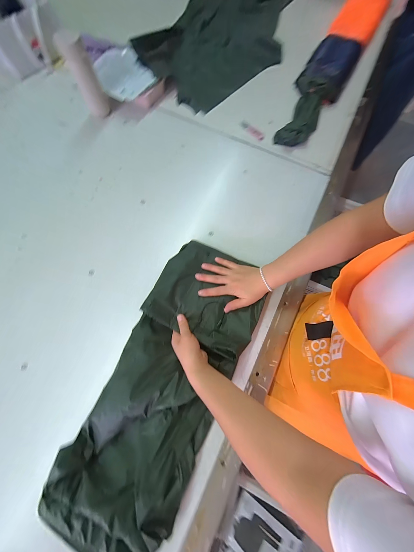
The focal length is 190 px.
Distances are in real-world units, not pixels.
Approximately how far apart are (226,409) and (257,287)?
235mm

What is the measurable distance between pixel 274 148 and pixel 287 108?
58.8 centimetres

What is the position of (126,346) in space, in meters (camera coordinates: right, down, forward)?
(-0.165, 0.145, 0.392)

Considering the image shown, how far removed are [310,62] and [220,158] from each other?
1.791ft

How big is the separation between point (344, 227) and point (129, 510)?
61.1 cm

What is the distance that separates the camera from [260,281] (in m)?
0.419

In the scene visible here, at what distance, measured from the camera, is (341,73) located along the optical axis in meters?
0.718

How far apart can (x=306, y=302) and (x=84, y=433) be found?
572 mm

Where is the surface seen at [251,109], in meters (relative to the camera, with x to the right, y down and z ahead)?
(0.195, -0.731, 0.842)

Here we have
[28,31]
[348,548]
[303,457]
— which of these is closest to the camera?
[348,548]

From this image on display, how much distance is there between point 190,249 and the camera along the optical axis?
18.43 inches

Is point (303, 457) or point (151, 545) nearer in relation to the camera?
point (303, 457)

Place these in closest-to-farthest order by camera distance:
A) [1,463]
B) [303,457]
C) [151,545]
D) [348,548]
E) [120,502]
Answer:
[348,548], [303,457], [151,545], [120,502], [1,463]

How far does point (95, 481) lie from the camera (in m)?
0.344

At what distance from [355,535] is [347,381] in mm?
116

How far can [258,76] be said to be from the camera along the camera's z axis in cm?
74.2

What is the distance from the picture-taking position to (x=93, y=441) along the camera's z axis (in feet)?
1.199

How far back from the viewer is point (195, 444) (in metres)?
0.376

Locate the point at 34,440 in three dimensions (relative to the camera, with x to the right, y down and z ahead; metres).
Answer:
(-0.423, 0.403, 0.470)

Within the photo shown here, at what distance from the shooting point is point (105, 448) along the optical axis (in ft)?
1.215

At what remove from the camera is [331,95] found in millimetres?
706

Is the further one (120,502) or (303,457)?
(120,502)

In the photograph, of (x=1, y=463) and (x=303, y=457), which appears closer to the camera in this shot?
(x=303, y=457)
